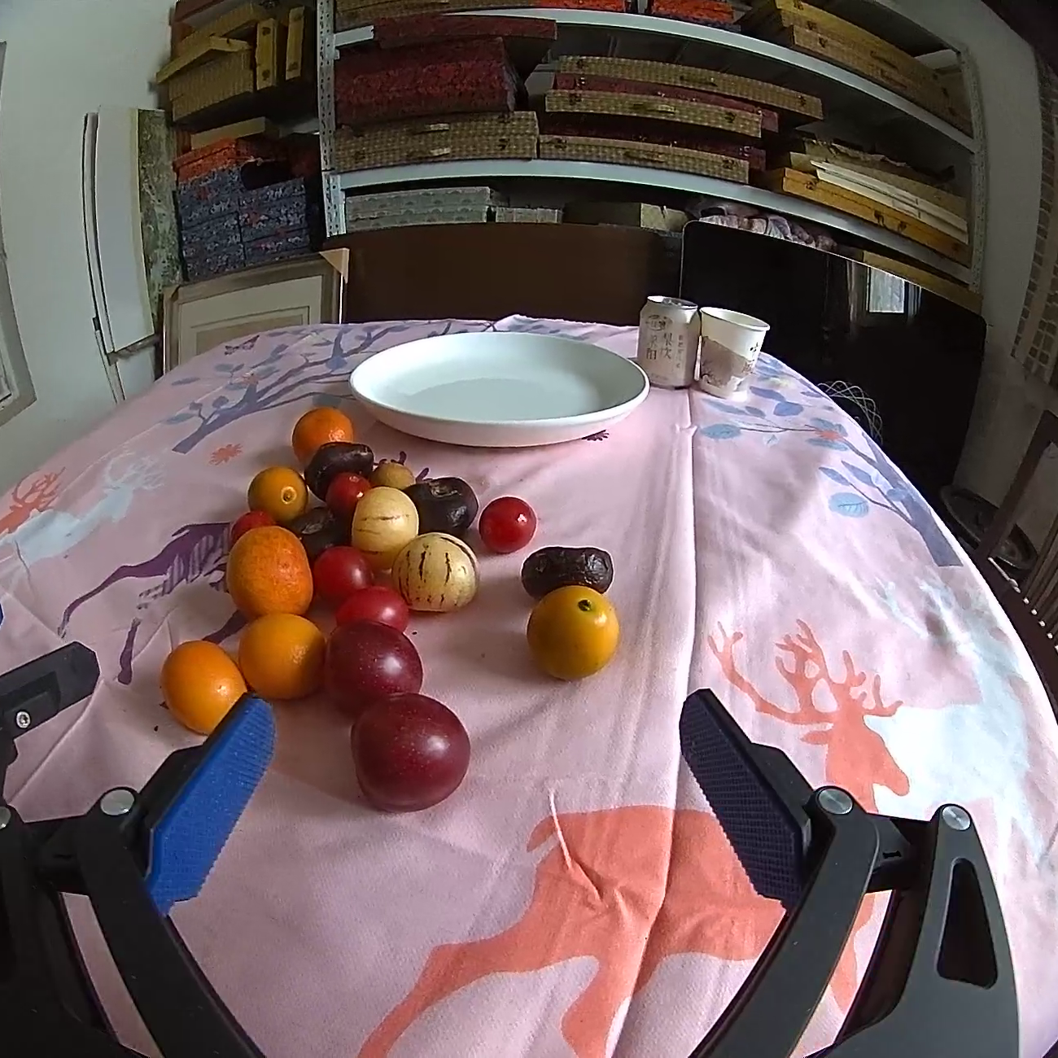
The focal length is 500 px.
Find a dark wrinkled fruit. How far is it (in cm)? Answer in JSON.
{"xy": [555, 567], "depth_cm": 21.3}
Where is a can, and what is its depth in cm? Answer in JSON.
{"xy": [668, 321], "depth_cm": 42.9}
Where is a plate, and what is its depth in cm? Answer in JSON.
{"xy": [491, 387], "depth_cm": 44.8}
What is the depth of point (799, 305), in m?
0.903
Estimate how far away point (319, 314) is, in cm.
118.1
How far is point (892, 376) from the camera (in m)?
0.908
